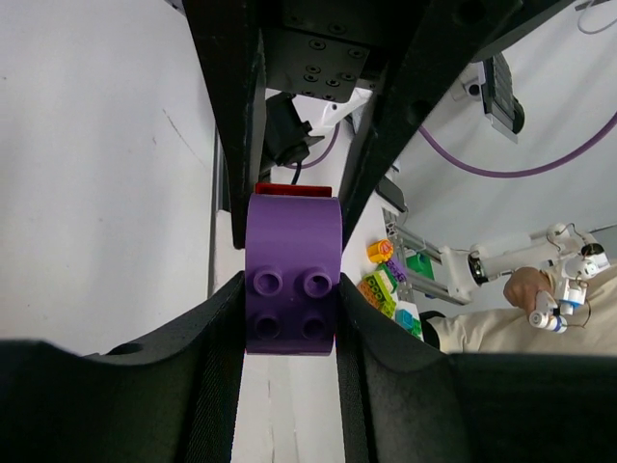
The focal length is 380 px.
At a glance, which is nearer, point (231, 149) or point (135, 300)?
point (231, 149)

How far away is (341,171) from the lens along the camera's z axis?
0.850 m

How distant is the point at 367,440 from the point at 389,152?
0.298ft

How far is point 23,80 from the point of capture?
0.378 m

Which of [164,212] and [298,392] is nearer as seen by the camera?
[164,212]

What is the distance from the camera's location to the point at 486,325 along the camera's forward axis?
3.336 ft

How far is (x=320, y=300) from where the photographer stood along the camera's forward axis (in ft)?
0.404

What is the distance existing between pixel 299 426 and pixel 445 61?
51.3 cm

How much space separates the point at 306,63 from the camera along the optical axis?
5.78 inches

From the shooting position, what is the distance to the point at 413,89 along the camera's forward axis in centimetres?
11.2

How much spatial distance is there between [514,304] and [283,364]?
685 mm

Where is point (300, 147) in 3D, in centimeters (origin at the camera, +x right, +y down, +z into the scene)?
(-0.9, -11.5, 50.1)

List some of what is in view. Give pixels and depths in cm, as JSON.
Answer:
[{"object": "purple brick", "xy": [292, 240], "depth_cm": 12.0}]

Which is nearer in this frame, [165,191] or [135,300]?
[135,300]

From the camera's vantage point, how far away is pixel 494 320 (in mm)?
1012

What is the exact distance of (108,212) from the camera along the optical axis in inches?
15.76

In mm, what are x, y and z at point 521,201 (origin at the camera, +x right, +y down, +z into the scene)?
(930, -143, 1628)

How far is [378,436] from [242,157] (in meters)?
0.099
